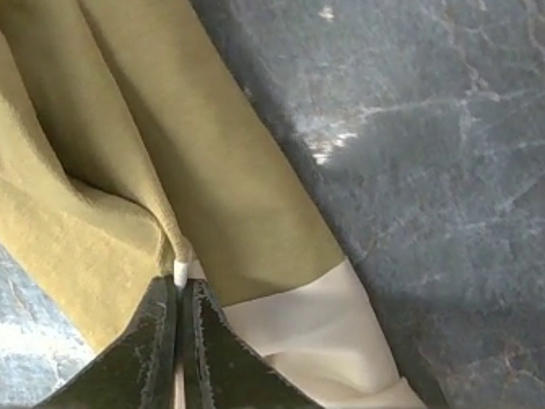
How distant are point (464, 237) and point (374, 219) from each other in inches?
0.77

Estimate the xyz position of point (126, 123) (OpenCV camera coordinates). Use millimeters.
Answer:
(-34, -19, 146)

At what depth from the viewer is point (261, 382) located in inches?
3.43

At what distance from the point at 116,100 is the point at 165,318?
2.29 inches

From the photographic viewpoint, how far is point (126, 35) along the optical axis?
145 millimetres

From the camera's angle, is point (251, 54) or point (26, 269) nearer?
point (251, 54)

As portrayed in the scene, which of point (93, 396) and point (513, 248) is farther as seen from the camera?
point (513, 248)

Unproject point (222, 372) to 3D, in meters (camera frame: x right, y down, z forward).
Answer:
(-0.007, 0.024, 0.090)

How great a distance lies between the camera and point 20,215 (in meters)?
0.17

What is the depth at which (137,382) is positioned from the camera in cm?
8.5

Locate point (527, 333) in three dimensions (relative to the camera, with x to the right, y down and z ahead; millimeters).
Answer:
(55, 28, 147)

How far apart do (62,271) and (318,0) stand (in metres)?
0.10

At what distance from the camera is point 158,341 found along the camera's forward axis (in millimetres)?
102

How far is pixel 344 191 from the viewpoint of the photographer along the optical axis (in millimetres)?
151

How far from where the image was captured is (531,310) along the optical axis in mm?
145

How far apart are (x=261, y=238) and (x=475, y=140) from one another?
0.05 metres

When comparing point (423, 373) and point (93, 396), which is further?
point (423, 373)

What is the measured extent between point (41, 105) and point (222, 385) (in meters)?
0.10

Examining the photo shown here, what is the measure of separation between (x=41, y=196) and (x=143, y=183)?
29 mm

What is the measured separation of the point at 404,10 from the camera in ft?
0.44

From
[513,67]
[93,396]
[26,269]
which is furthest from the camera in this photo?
[26,269]

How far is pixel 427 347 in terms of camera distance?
15.6 centimetres

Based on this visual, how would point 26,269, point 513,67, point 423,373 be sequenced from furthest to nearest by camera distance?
point 26,269 > point 423,373 > point 513,67
